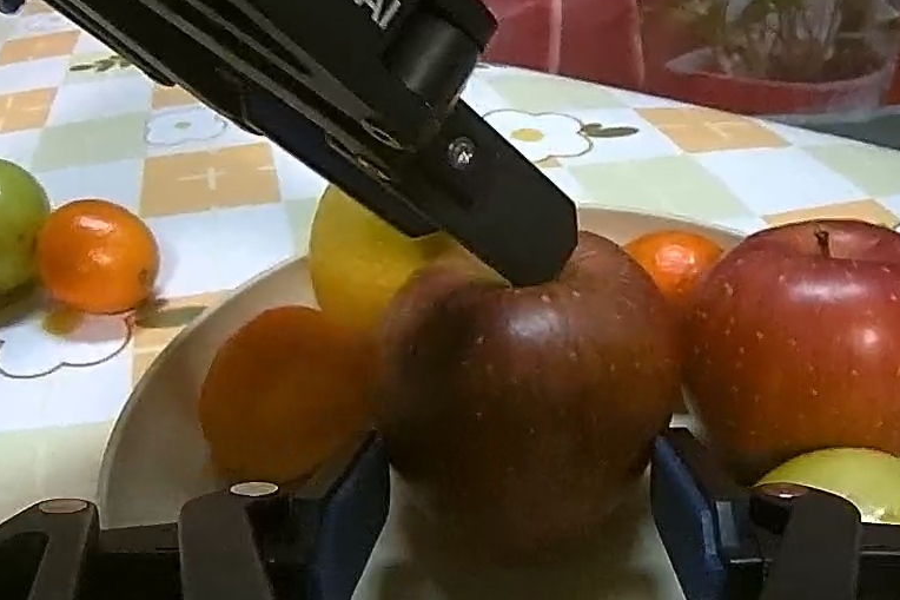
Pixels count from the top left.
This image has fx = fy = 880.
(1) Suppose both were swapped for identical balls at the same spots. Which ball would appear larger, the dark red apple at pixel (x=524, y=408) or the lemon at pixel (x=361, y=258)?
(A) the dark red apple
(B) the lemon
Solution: A
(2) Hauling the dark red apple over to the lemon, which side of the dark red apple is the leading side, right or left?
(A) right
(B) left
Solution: B
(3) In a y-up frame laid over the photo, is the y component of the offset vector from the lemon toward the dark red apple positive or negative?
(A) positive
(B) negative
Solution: B
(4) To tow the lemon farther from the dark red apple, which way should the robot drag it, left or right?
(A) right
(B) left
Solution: B
